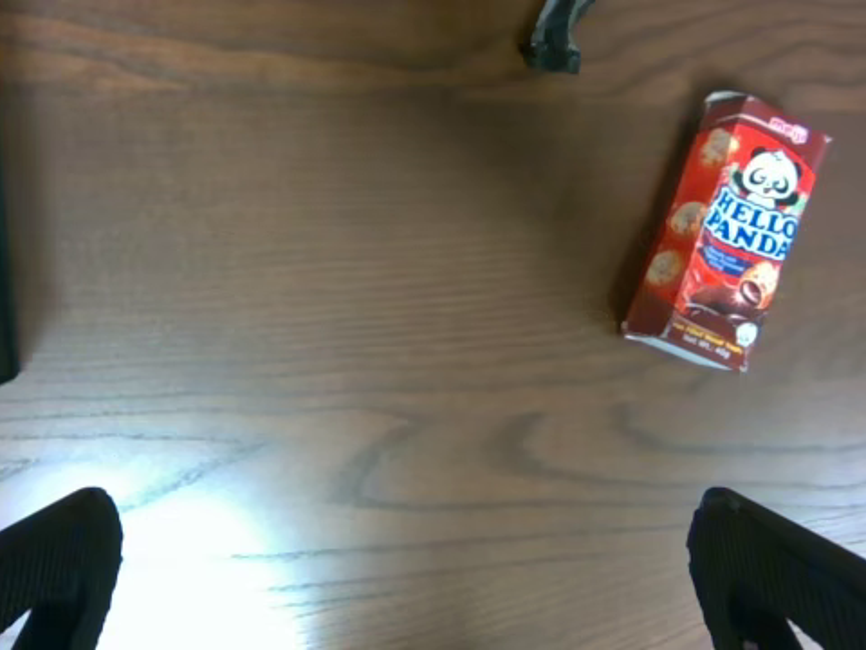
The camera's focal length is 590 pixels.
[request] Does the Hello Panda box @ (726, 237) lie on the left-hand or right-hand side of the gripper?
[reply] Right.
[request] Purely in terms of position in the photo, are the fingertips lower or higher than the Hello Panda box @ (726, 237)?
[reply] Lower.
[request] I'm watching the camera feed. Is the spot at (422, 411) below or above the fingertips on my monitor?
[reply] Above.
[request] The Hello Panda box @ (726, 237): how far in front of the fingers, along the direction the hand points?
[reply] 24.1 centimeters.
